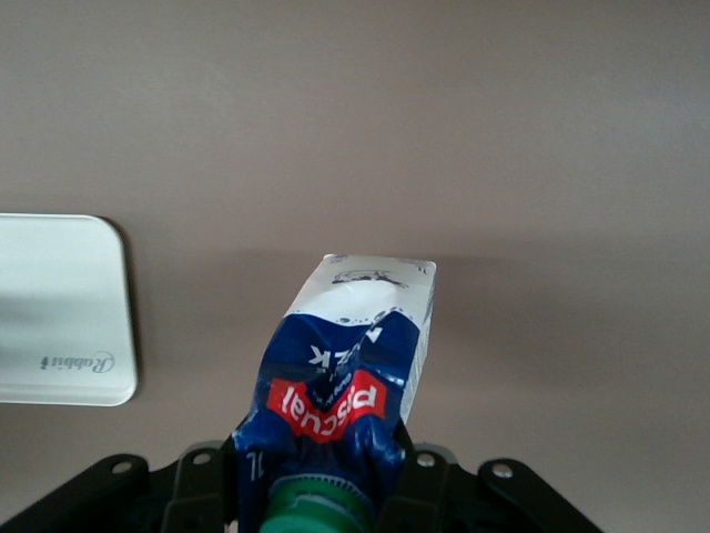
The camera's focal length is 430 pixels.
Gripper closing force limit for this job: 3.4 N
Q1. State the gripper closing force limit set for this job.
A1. 3.4 N

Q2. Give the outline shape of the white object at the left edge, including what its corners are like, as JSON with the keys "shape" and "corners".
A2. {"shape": "rectangular", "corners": "rounded"}

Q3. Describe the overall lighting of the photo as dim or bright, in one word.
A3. Dim

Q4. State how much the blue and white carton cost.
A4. Can't tell from the photo.

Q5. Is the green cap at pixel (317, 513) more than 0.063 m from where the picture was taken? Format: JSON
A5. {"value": true}

